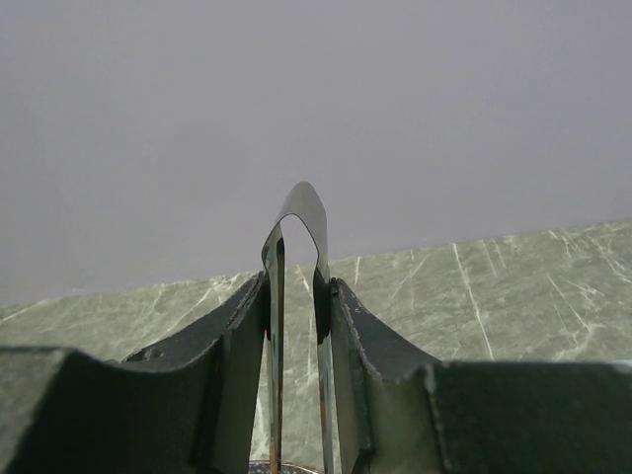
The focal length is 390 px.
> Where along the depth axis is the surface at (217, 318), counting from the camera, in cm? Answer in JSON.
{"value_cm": 9.9}
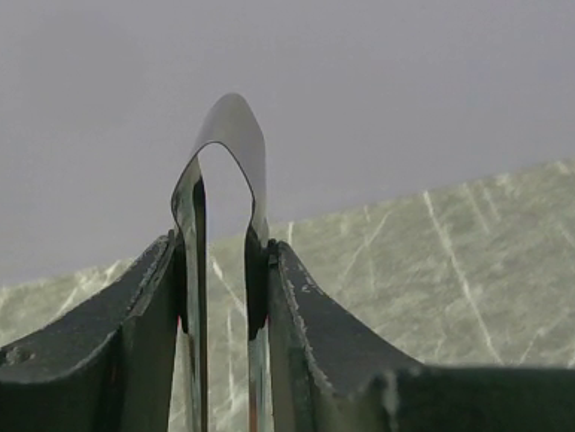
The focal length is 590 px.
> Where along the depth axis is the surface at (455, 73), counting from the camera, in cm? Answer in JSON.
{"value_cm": 57.0}
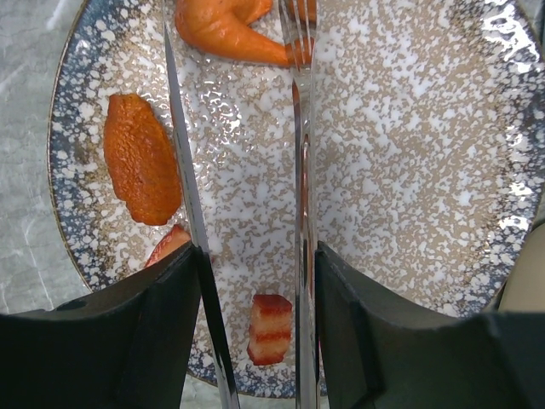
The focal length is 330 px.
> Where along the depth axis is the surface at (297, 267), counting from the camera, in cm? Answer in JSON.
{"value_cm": 19.8}
